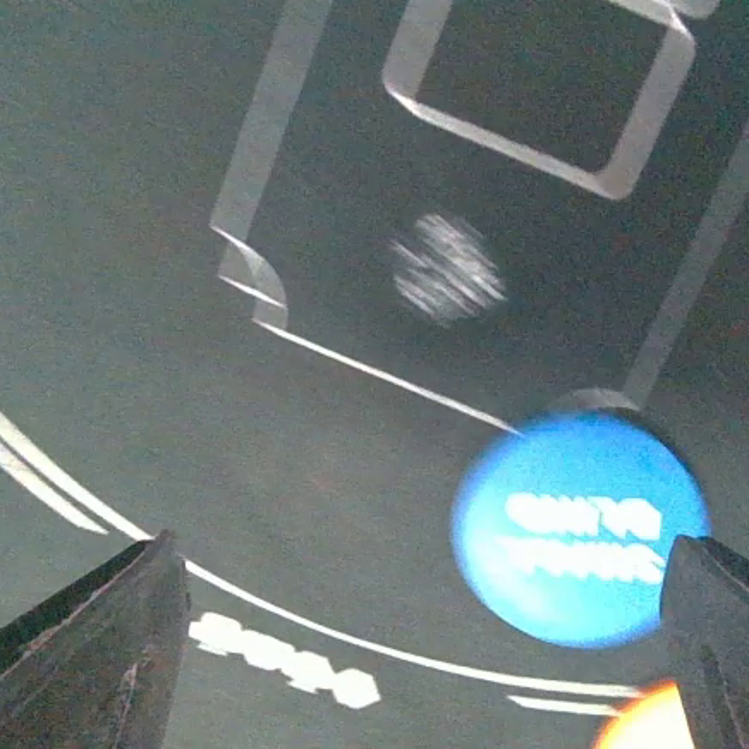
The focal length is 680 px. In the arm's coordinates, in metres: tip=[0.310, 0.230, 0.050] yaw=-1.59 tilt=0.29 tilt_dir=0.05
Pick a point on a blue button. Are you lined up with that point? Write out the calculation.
Blue button: at (576, 526)
Going straight down, the gripper lands at: (428, 469)
Gap right in the image ≈ 0.030 m
Gap up in the image ≈ -0.010 m
Image right, in the arm's axes = (cos(yaw), sin(yaw)) = (cos(-1.59), sin(-1.59)) = (-0.019, -1.000)
Image up, in the arm's axes = (-sin(yaw), cos(yaw)) = (1.000, -0.019)
Move = gap right · image right + gap up · image up = 0.030 · (-0.019, -1.000) + (-0.010) · (1.000, -0.019) = (-0.011, -0.030) m
Goal = tip + move = (0.310, 0.230) + (-0.011, -0.030) = (0.299, 0.200) m
Length of the move = √((-0.011)² + (-0.030)²) = 0.032 m
Lined up (within 0.02 m)? 0.032 ≥ 0.02, so no
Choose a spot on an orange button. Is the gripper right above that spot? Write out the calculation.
Orange button: at (655, 722)
Going straight down, the gripper lands at: (428, 469)
Gap right in the image ≈ 0.048 m
Gap up in the image ≈ -0.056 m
Image right, in the arm's axes = (cos(yaw), sin(yaw)) = (cos(-1.59), sin(-1.59)) = (-0.019, -1.000)
Image up, in the arm's axes = (-sin(yaw), cos(yaw)) = (1.000, -0.019)
Move = gap right · image right + gap up · image up = 0.048 · (-0.019, -1.000) + (-0.056) · (1.000, -0.019) = (-0.057, -0.047) m
Goal = tip + move = (0.310, 0.230) + (-0.057, -0.047) = (0.253, 0.183) m
Length of the move = √((-0.057)² + (-0.047)²) = 0.074 m
Lined up (within 0.02 m)? 0.074 ≥ 0.02, so no
